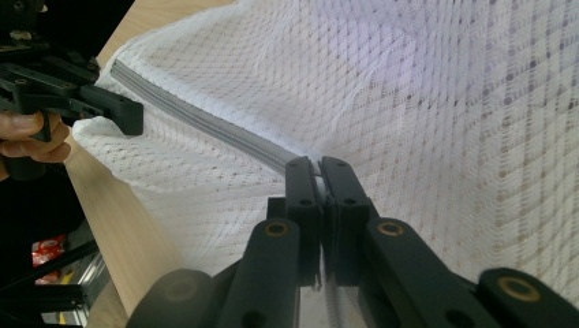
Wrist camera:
Does the spot at <455, 34> or the spot at <370, 284> sit farther from the camera?
Of the spot at <455, 34> and the spot at <370, 284>, the camera is farther from the spot at <455, 34>.
Does the spot at <372, 144> or the spot at <433, 99> sit farther from the camera?
Of the spot at <372, 144> and the spot at <433, 99>, the camera is farther from the spot at <372, 144>.
Please determine how far apart the spot at <462, 18> and the spot at <372, 144> are. In cm, please.
Straight-line distance, the spot at <462, 18> to the spot at <372, 144>: 7.3 centimeters.
How far off is the spot at <462, 18> from whoever took this picture? In cm, please.
The spot at <462, 18> sits 13.9 centimeters from the camera.
camera to the spot at <429, 201> distance pls
In cm, please.
The spot at <429, 201> has a depth from the camera of 14.2 centimeters.
How much distance lies between the spot at <403, 185> and the spot at <433, 99>, point to point? In cm, please.
The real-world distance between the spot at <403, 185> and the spot at <433, 99> is approximately 4.5 centimeters.
